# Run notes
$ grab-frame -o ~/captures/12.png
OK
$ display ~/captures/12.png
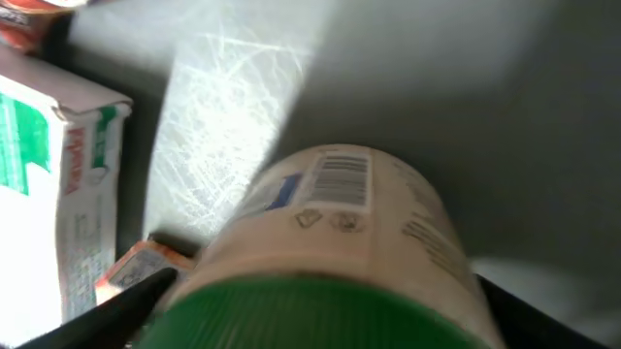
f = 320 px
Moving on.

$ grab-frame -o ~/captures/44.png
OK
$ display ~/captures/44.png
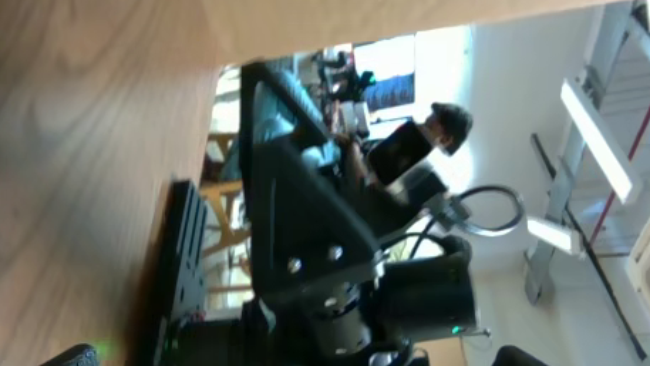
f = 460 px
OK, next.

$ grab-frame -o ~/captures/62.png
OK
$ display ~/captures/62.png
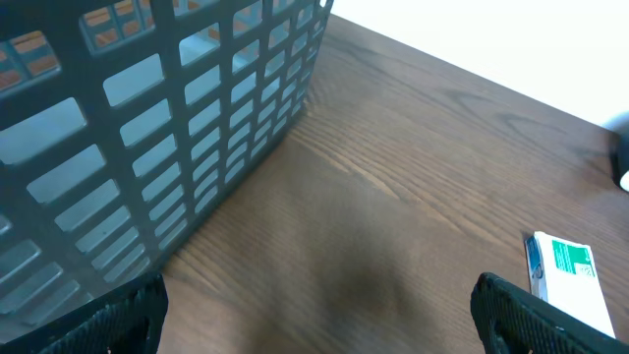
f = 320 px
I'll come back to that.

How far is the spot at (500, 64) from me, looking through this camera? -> About 52.5 cm.
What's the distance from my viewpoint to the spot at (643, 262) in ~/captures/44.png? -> About 196.0 cm.
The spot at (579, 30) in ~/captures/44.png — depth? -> About 394.4 cm.
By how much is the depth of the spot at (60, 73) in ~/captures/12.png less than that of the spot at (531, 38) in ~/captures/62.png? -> 38.7 cm.
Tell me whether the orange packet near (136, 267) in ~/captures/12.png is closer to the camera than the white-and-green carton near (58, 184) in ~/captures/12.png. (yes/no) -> No.
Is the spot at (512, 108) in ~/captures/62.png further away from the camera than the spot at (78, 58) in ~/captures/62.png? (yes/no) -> Yes.
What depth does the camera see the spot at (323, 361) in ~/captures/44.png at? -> About 35.7 cm.
